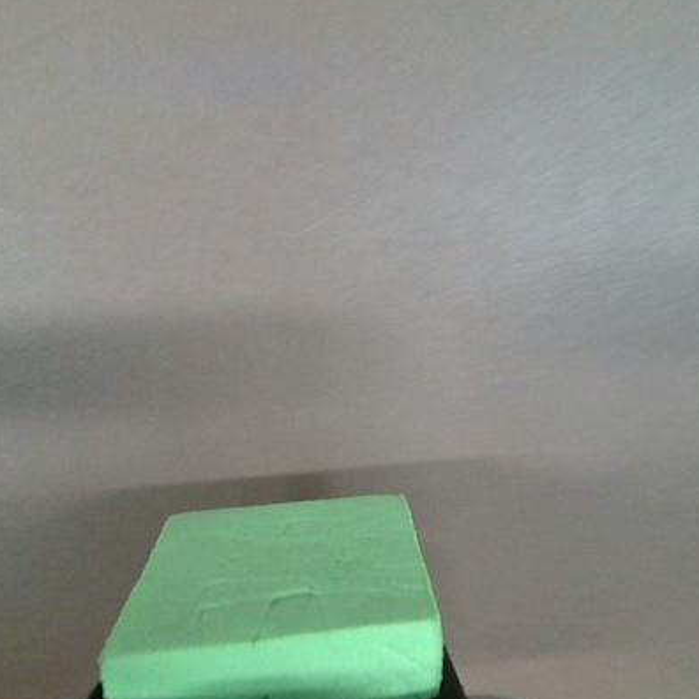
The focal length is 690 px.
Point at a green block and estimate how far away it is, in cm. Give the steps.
Location: (270, 661)
Opposite edges: (101, 660), (442, 660)
Span in the image = 442 - 101 = 341 px
True span ~ 6.1 cm
Depth = focal length * true span / span in the image = 690 * 6.1 / 341 = 12.3 cm
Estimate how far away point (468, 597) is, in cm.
22.9
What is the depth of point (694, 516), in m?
0.225
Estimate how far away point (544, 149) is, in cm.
20.4
